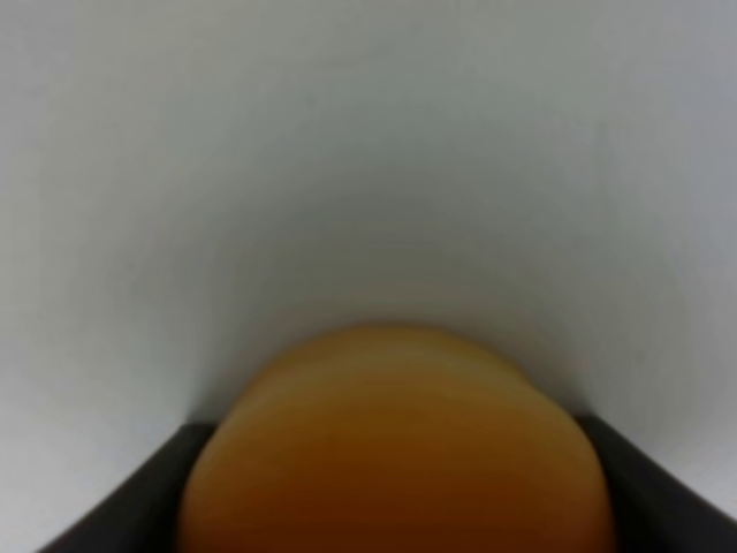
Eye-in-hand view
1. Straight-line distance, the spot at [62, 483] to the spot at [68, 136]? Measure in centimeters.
5.1 cm
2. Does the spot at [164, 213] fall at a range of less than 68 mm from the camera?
no
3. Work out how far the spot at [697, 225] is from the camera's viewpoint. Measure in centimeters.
11.4 cm
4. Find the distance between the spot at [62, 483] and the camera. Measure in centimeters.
9.6 cm
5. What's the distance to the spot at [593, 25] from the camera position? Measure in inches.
4.0 in
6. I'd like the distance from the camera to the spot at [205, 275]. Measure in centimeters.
11.5 cm
